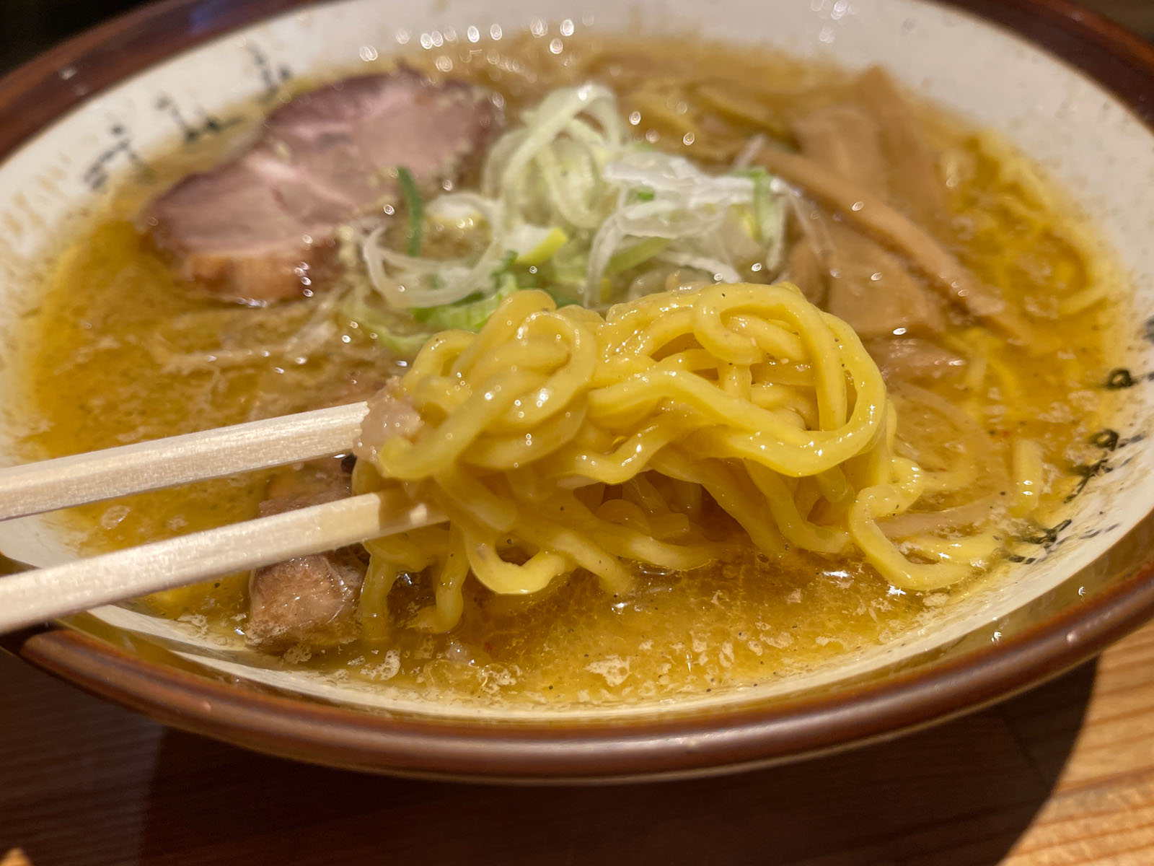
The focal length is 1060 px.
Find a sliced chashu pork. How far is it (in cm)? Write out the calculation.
Location: (314, 182)
Edges: (172, 263), (477, 89)
Size in the image = √((477 - 172)² + (263 - 89)²) = 351 px
True size ≈ 6.5 cm
Distance = focal length · true size / size in the image = 1060 · 6.5 / 351 = 19.6 cm
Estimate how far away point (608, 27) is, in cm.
23.2
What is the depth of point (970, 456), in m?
0.151
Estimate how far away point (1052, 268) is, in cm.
17.6
